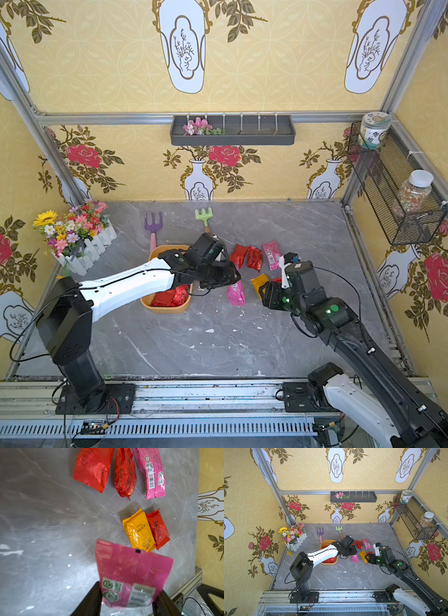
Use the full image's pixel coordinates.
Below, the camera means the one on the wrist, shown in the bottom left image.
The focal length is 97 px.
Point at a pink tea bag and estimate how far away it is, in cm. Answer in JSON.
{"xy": [132, 572], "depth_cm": 6.7}
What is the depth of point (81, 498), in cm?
17.8
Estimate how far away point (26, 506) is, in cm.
14.0
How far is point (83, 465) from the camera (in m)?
0.15
